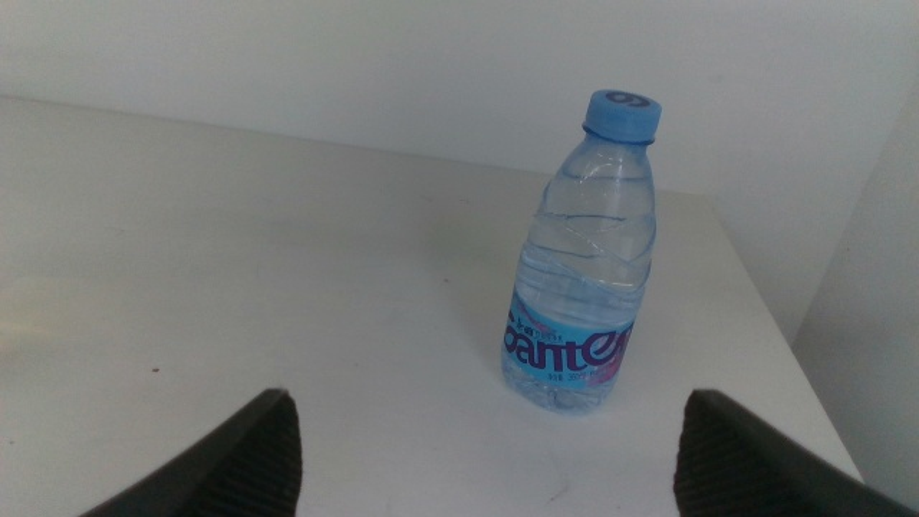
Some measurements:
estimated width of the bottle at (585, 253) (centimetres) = 5.8
